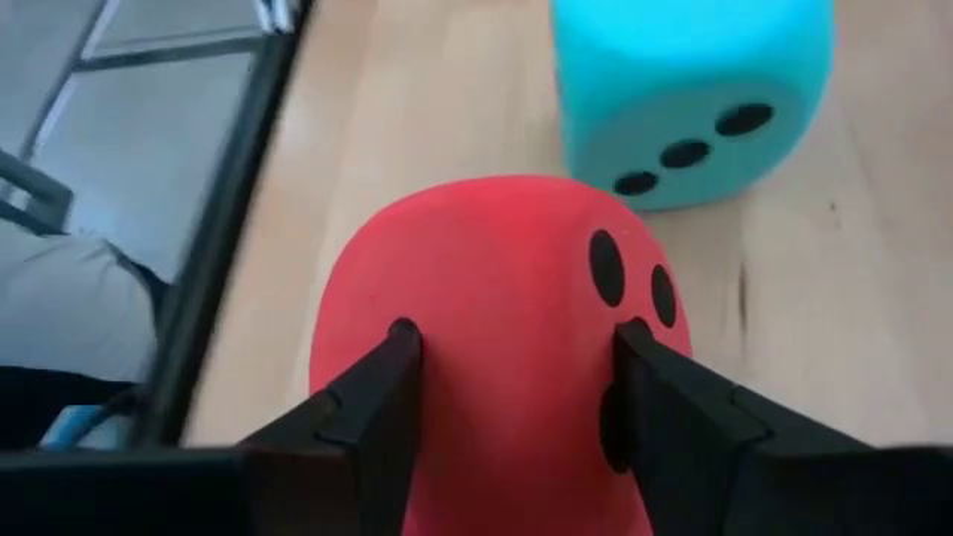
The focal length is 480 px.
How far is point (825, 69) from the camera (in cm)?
14.5
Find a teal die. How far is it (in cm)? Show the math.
Pixel: (693, 82)
Edges: (560, 105), (819, 105)
Apparent span = 819 − 560 = 259 px
Actual span ≈ 8.1 cm
Distance = focal length × actual span / apparent span = 480 × 8.1 / 259 = 15.0 cm
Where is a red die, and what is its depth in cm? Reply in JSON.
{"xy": [507, 298], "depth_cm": 9.1}
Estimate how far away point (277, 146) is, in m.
0.275
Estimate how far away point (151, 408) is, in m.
0.218
